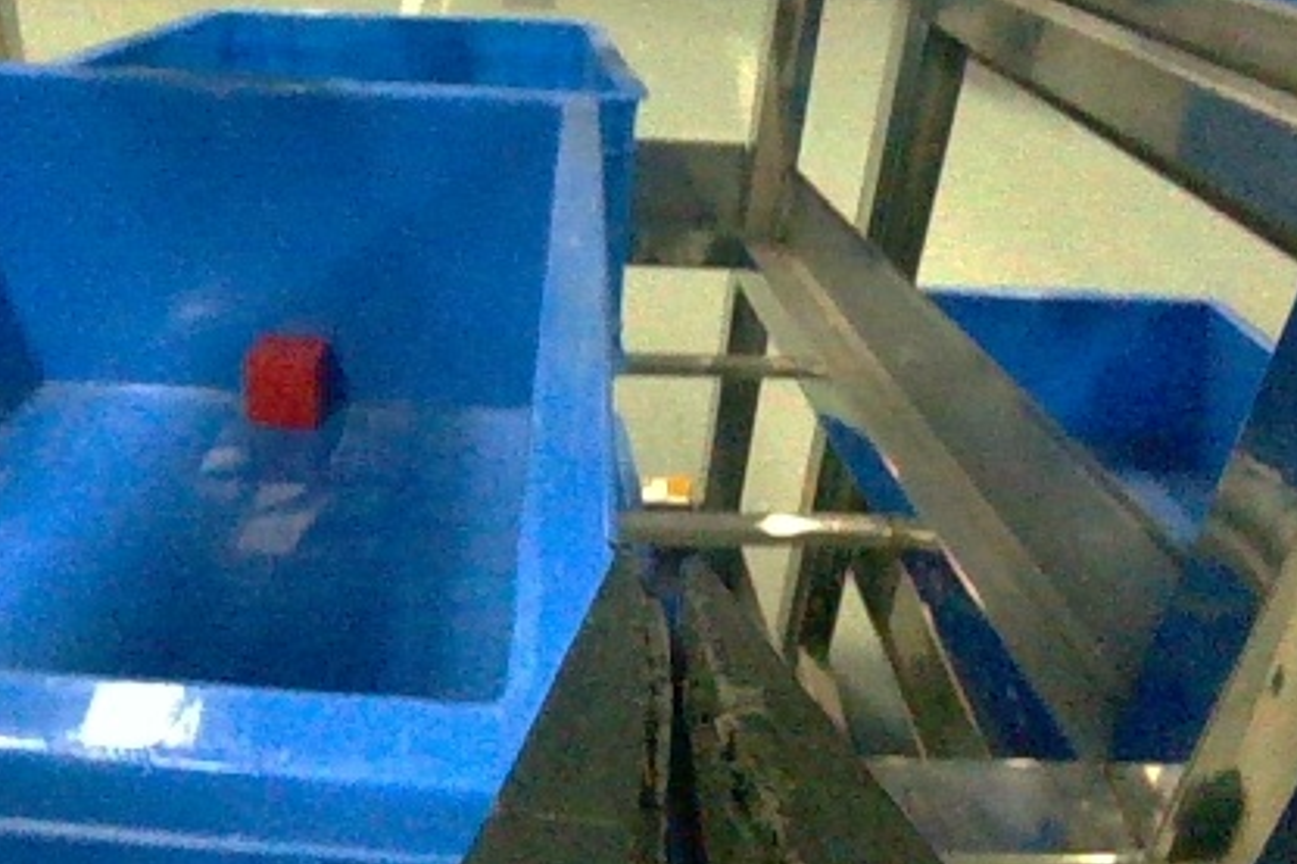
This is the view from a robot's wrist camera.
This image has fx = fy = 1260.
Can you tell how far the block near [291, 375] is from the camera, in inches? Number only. 24.7
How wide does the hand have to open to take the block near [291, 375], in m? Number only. 0.045
